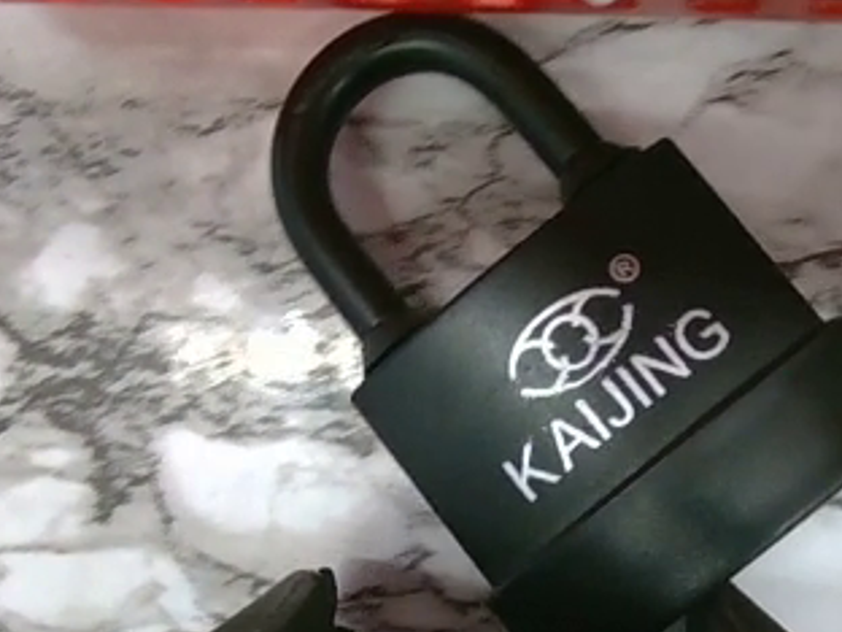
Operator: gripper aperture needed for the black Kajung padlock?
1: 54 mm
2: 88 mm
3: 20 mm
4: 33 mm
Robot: 1
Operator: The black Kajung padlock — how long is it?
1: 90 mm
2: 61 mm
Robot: 1
